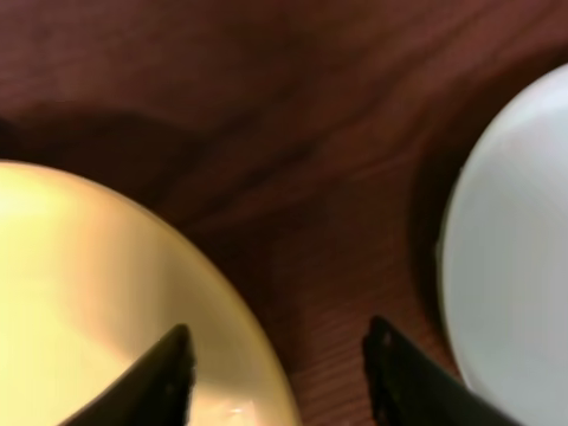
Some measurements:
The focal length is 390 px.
**Question:** Estimate the camera's range to the yellow plate near [36, 284]. Give it in m.
**Answer:** 0.125 metres

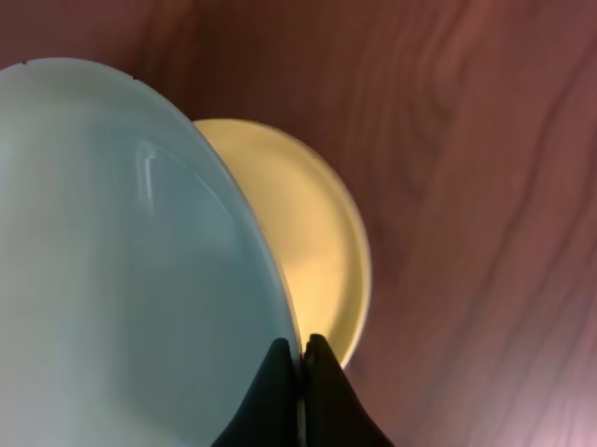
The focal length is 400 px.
**Question:** Estimate the camera's range to the yellow plate near [317, 236]. Give it in m.
**Answer:** 0.242 metres

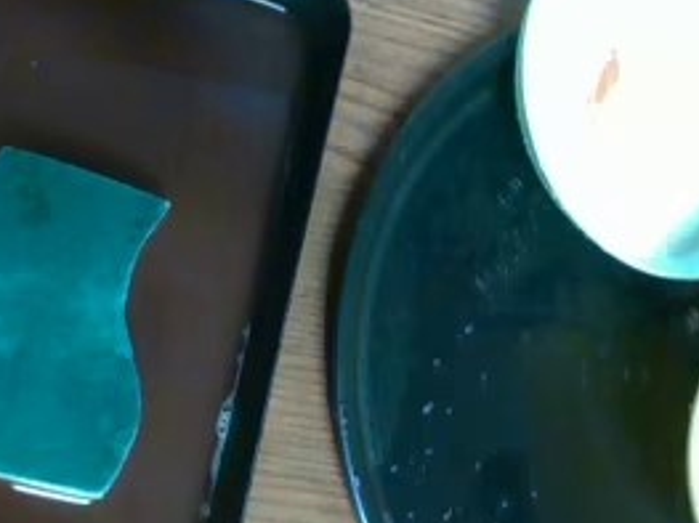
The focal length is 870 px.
**Question:** Estimate the camera's range to the teal sponge near [46, 325]. Give it in m.
**Answer:** 0.307 metres

